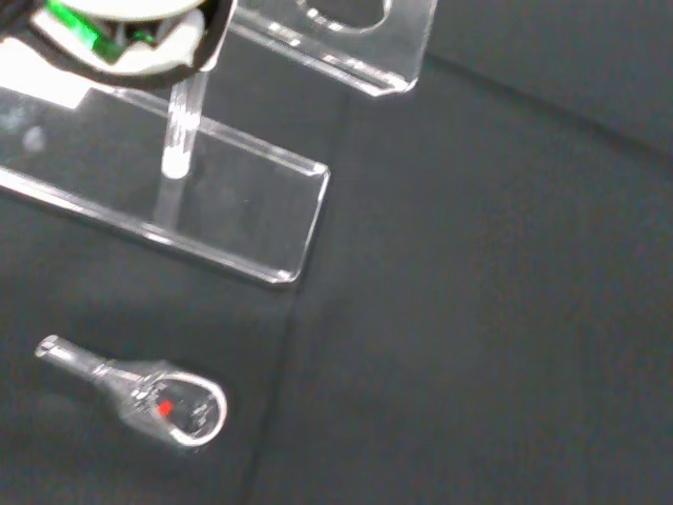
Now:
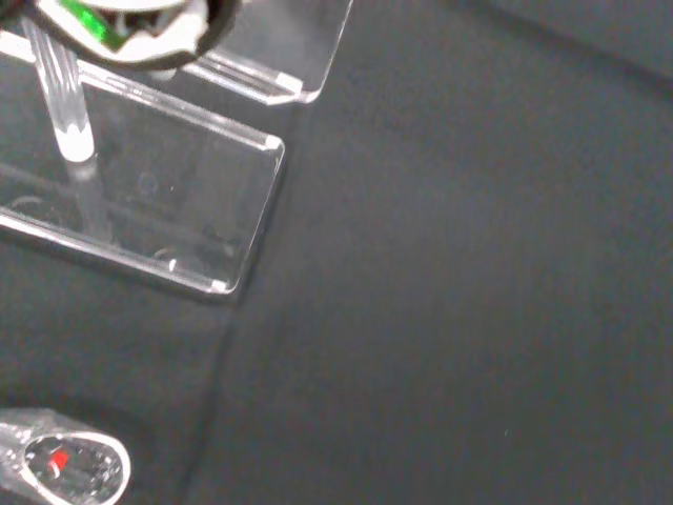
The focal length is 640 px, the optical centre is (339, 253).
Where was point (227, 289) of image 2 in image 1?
[290, 278]
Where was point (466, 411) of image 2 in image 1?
[480, 382]
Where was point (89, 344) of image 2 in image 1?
[186, 318]
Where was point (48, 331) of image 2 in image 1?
[154, 307]
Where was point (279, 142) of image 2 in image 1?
[324, 168]
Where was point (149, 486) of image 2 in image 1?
[236, 429]
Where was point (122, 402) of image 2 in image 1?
[212, 363]
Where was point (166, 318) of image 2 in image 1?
[243, 300]
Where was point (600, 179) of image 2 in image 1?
[572, 207]
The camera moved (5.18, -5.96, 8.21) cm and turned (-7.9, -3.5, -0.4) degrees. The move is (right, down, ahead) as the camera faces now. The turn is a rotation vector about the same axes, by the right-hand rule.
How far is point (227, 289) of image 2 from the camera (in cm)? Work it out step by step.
Match in image 1: (290, 278)
Lens distortion: small
Without the rotation = (290, 278) rotated by (7.9, 3.5, 0.4) degrees = (329, 189)
Shift in x = 329 − 227 = 102 px
Pixels from centre = 329 − 339 = -10 px
Depth = (focal length × move right − pixels from centre × move ahead) / shift = (640 × 5.18 − (-10) × 8.21) / 102 = (3315.2 − (-82.1)) / 102 = 3397.3 / 102 = 33.3 cm
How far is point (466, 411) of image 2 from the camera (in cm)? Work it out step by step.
Match in image 1: (480, 382)
Lens distortion: small
Without the rotation = (480, 382) rotated by (7.9, 3.5, 0.4) degrees = (518, 294)
Shift in y = 294 − 411 = -117 px
Pixels from centre = 294 − 253 = 41 px
Depth = (focal length × move down − pixels from centre × move ahead) / shift = (640 × (-5.96) − 41 × 8.21) / (-117) = (-3814.4 − 336.61) / (-117) = -4151.01 / (-117) = 35.5 cm
